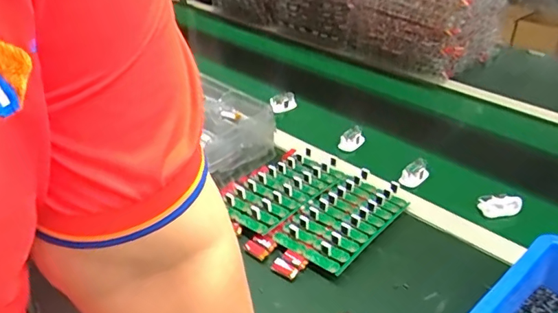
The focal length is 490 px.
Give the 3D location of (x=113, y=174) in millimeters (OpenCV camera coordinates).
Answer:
(-73, 8, 217)

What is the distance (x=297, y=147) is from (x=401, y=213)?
0.22m

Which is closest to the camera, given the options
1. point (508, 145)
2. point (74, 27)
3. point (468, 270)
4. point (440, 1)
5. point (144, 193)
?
point (74, 27)

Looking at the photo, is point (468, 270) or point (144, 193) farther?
point (468, 270)

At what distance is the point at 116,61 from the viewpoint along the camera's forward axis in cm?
19.8

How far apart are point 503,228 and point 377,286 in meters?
0.27

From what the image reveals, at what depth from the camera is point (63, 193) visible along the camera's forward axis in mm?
215

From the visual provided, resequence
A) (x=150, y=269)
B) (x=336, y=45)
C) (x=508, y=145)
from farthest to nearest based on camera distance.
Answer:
(x=336, y=45)
(x=508, y=145)
(x=150, y=269)

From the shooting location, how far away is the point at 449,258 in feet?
2.05

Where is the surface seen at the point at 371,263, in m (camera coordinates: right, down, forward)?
(0.115, 0.133, 0.614)

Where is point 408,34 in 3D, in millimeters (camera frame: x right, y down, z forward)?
(295, -278, 1126)

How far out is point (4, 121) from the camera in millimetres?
167

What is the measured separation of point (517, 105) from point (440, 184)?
1.183ft

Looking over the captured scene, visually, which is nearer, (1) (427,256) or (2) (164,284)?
(2) (164,284)

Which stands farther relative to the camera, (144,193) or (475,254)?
(475,254)

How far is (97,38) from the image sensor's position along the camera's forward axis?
0.19 metres

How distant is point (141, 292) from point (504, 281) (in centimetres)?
38.0

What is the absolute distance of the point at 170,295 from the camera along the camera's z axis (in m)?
0.28

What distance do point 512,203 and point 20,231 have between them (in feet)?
2.22

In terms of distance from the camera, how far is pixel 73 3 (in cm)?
18.0

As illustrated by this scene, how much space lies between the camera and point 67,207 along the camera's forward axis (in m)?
0.22

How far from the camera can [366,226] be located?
0.64m

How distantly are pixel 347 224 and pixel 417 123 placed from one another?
45.8 cm
